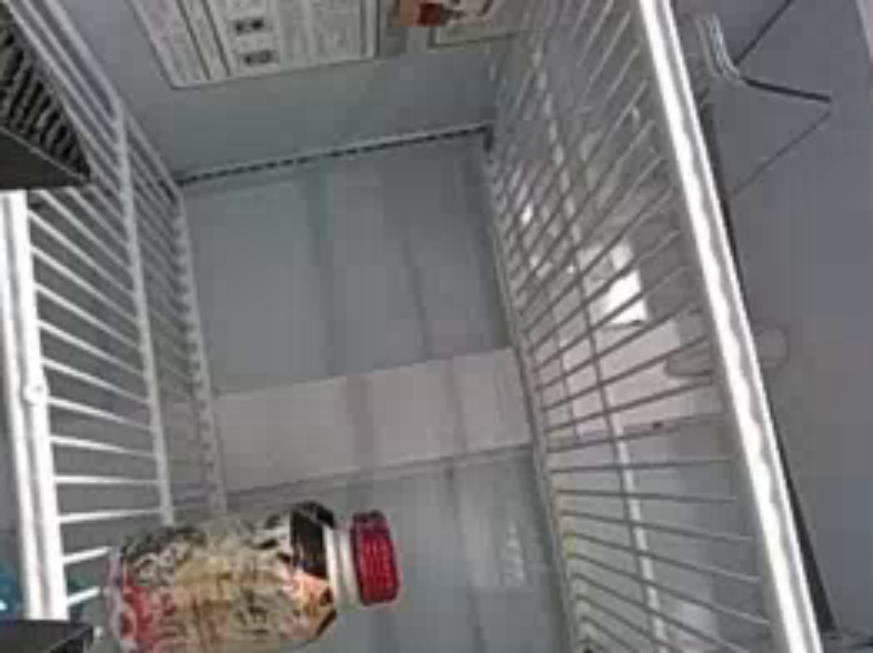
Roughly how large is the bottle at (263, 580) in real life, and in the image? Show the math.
True size: about 13.1 cm
Edge pixels: (112, 605), (394, 560)
Size in pixels = sqrt((394 - 112)^2 + (605 - 560)^2) = 286 px
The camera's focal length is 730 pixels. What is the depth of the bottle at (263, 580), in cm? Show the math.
Distance from the camera = focal length * true size / size in pixels = 730 * 13.1 / 286 = 33.4 cm
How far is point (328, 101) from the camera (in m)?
0.543
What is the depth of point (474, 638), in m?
0.610
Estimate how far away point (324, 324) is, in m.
0.651
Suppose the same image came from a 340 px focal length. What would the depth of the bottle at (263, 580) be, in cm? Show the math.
Distance from the camera = focal length * true size / size in pixels = 340 * 13.1 / 286 = 15.6 cm
